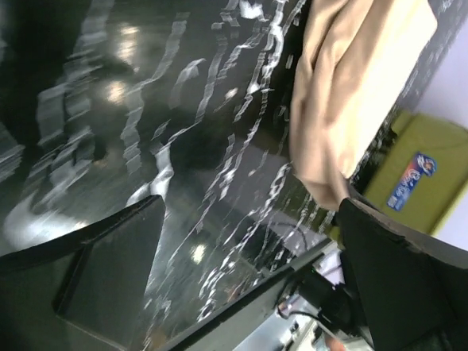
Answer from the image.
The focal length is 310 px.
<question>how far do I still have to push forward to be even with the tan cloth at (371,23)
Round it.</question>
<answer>Roughly 5 inches</answer>
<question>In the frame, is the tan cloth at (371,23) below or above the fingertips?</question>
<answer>Above</answer>
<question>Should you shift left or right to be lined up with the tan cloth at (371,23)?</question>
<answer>Right</answer>
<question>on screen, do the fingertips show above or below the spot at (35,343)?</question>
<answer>Above</answer>
